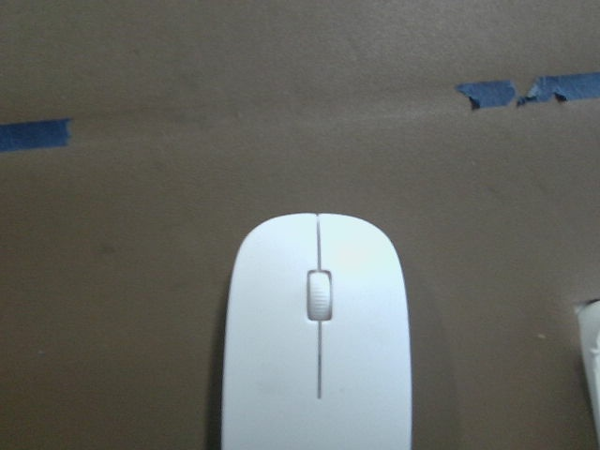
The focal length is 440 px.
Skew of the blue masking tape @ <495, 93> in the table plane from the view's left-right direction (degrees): 1
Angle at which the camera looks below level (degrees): 85
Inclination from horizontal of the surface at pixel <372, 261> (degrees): 21
